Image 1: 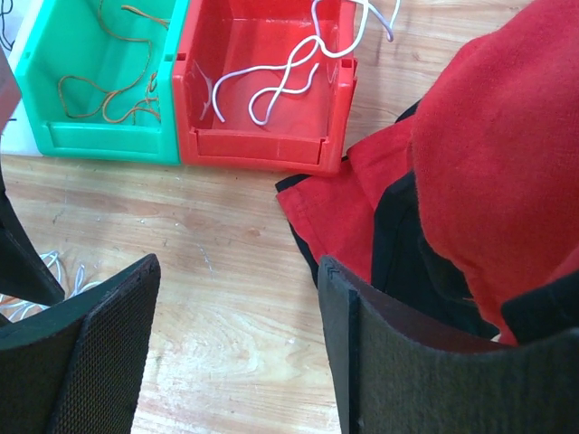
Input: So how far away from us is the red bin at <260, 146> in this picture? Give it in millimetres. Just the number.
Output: 282
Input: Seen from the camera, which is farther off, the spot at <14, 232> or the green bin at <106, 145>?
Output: green bin at <106, 145>
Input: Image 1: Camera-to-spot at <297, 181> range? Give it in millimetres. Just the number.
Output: 303
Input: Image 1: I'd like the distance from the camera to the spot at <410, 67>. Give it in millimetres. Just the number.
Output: 346
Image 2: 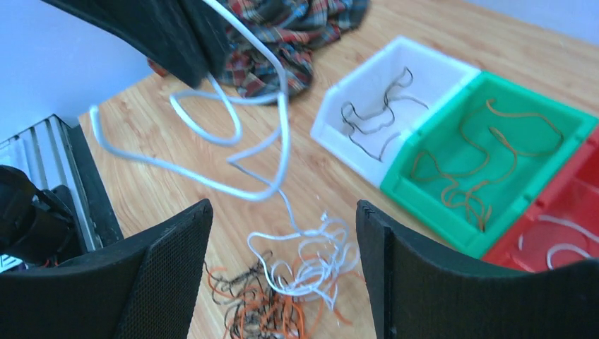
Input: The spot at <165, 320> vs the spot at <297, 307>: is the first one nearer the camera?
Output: yes
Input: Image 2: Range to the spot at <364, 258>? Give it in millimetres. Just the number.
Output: 131
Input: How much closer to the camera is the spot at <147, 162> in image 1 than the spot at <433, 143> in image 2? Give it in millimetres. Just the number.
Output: 60
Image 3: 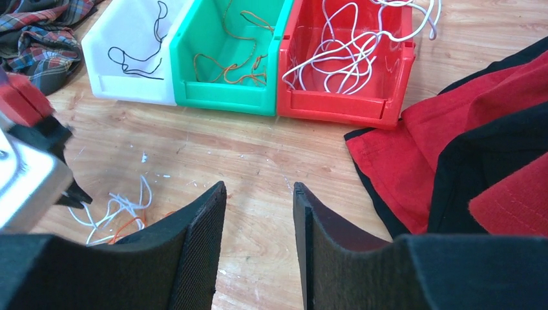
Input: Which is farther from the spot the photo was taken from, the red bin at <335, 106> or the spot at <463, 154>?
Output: red bin at <335, 106>
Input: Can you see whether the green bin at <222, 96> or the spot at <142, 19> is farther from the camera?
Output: spot at <142, 19>
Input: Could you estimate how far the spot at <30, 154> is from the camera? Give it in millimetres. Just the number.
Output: 136
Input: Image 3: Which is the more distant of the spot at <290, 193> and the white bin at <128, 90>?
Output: white bin at <128, 90>
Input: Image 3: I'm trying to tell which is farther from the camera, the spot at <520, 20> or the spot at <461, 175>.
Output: spot at <520, 20>
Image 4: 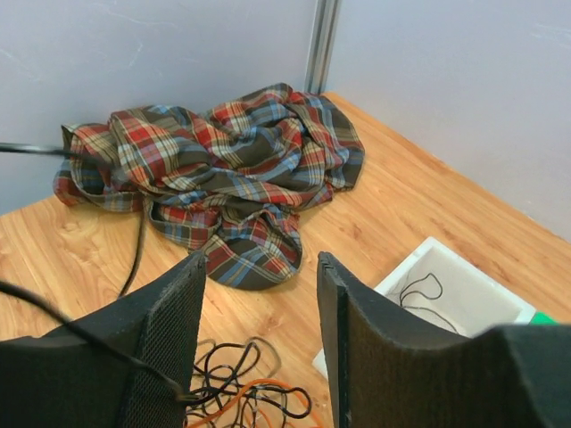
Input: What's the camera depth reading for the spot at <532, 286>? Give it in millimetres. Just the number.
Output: 487
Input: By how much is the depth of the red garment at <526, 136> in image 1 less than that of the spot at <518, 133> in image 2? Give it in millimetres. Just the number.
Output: 244
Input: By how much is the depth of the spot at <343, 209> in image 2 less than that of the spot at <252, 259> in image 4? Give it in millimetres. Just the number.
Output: 68
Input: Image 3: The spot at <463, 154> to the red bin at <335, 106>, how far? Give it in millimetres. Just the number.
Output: 118
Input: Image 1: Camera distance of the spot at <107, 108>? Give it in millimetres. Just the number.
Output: 342
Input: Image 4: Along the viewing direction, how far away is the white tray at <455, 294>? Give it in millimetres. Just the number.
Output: 414
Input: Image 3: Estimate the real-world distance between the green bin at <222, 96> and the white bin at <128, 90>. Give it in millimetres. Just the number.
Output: 124
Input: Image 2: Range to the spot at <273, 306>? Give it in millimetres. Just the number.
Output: 325
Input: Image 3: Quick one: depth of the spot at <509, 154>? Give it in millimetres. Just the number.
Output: 171
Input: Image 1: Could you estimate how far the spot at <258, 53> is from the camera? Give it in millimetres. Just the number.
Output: 355
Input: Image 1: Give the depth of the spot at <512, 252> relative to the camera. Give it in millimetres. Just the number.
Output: 128
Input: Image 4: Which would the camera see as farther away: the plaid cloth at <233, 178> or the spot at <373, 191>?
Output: spot at <373, 191>
